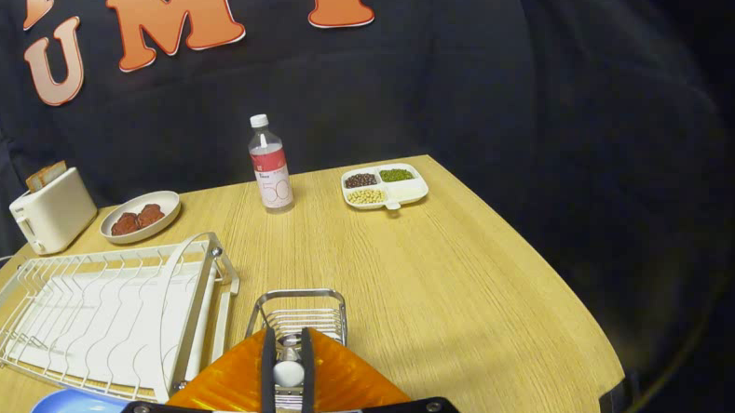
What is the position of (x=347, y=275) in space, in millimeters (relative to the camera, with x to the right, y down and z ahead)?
(-22, 98, 371)

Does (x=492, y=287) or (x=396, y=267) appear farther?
(x=396, y=267)

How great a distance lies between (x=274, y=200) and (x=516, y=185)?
705 millimetres

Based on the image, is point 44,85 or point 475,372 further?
point 44,85

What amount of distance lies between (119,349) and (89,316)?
0.324 ft

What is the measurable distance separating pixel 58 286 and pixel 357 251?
51.3cm

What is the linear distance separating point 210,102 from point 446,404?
748 mm

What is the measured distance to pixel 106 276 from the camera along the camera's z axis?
33.5 centimetres

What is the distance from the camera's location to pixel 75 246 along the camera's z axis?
428mm

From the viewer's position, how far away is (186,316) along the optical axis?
0.214m

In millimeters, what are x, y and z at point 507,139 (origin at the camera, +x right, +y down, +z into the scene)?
(400, -206, 769)

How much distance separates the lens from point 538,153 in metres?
0.799

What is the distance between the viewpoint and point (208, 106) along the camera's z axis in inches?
24.08

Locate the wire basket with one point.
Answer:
(299,313)

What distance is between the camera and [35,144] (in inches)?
20.48

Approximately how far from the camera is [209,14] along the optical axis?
494mm

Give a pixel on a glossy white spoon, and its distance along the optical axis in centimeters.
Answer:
(289, 371), 9.7 centimeters

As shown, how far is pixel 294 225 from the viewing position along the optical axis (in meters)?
0.480
